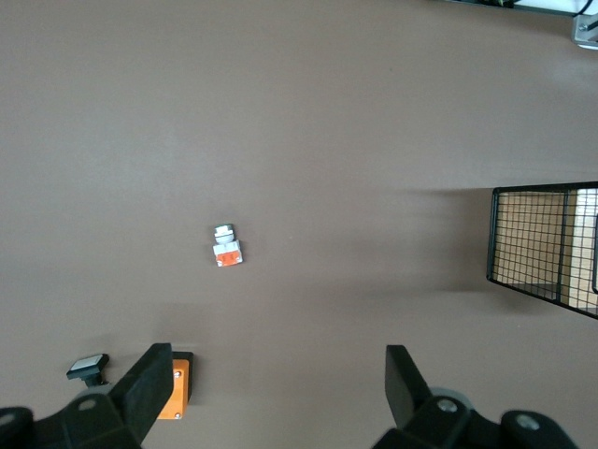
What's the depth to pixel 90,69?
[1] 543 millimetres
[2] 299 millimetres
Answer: 1
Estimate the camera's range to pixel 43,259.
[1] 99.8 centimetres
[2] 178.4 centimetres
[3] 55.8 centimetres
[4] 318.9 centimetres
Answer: 3
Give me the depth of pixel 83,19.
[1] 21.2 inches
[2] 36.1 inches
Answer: 1
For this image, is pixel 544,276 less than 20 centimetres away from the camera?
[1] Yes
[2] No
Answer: 2
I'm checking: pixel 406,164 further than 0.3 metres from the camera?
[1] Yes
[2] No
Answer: 1
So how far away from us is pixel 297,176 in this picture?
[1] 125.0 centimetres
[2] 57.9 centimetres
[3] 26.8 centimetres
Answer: 2
